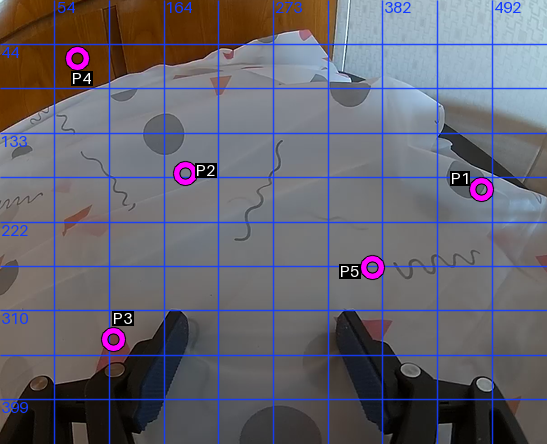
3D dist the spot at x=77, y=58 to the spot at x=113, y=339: 381 mm
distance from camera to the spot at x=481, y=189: 156 mm
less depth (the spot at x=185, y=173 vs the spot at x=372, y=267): the spot at x=372, y=267
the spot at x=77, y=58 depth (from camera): 263 mm
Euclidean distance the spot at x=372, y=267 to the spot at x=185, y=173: 135 mm
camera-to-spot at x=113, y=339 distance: 105 mm
